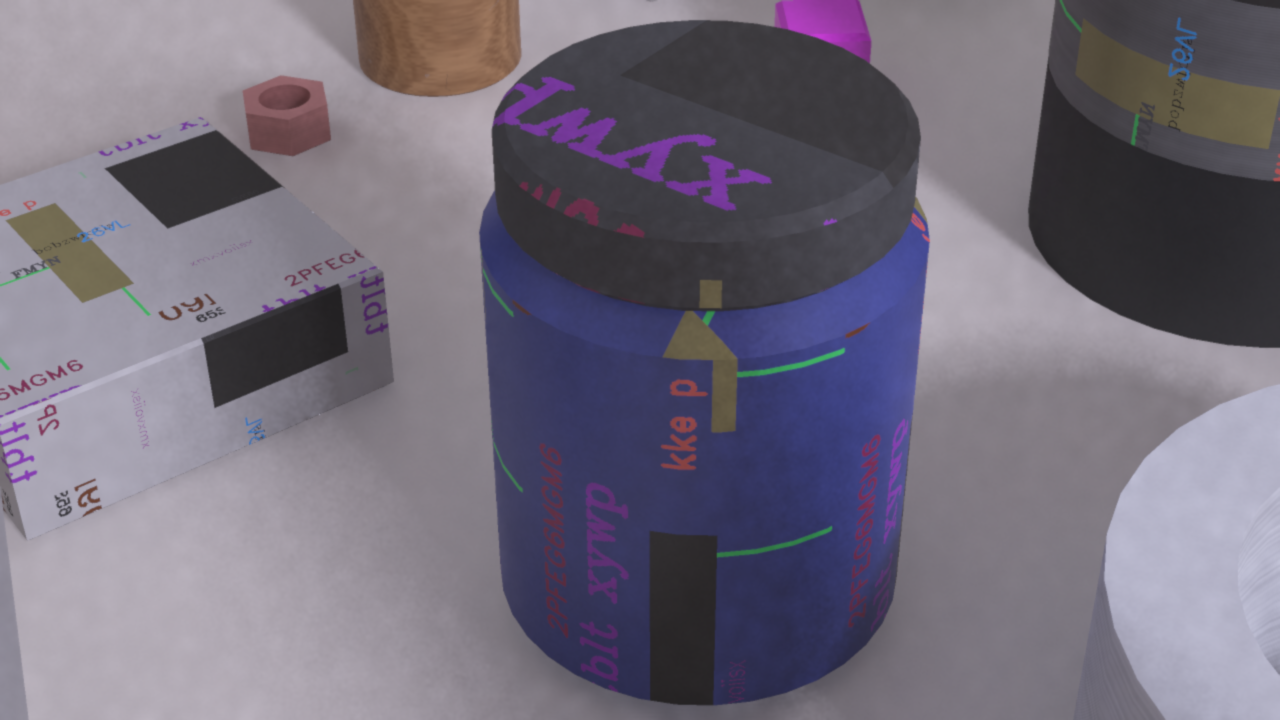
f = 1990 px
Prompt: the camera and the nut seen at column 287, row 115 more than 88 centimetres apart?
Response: no

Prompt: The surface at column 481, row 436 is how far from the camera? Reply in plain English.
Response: 38.7 centimetres or so.

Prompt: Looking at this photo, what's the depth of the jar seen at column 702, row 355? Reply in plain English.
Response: 28.0 centimetres.

